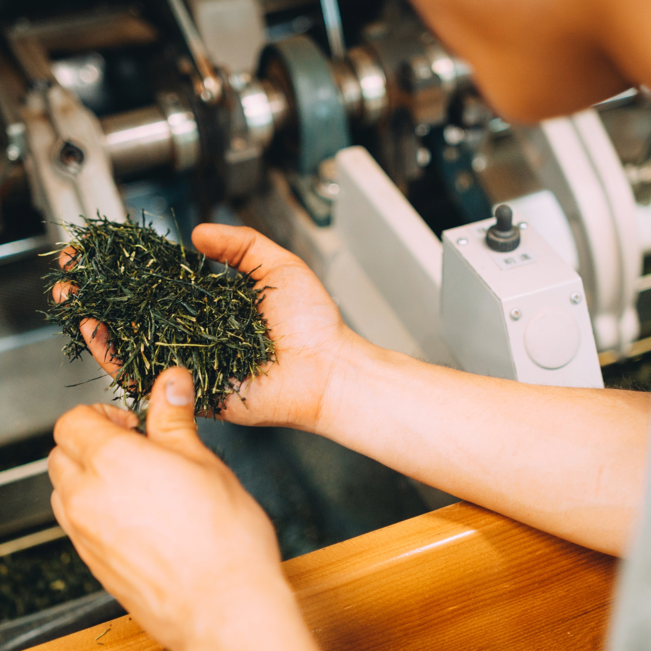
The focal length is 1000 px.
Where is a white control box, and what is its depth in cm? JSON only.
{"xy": [516, 310], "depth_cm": 71.7}
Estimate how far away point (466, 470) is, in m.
0.650
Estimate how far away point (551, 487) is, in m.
0.628
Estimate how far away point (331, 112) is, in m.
1.015
